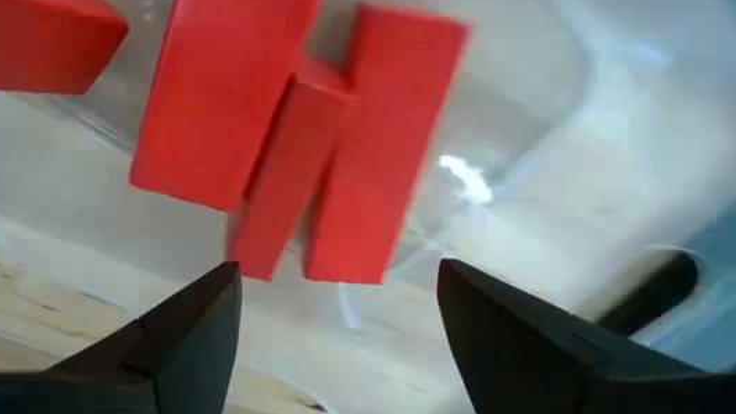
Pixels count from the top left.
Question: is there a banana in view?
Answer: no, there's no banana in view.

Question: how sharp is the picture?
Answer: pretty soft and a bit blurry

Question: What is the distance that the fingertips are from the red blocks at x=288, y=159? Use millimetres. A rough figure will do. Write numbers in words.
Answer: thirty-four millimetres

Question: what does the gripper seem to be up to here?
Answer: it looks like it's reaching to pick up or place red blocks.

